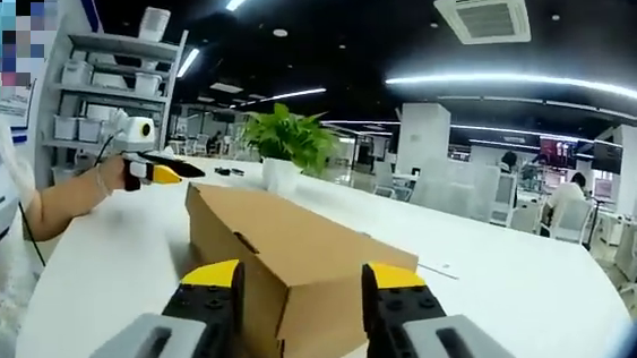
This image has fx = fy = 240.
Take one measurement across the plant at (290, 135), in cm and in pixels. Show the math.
True span ≈ 34.9 cm
Endpoints: (248, 121), (332, 149)
Span in the image = √((332 − 248)² + (149 − 121)²) = 89 px
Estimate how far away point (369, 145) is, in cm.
557.7
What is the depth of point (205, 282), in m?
0.081
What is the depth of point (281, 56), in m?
4.039
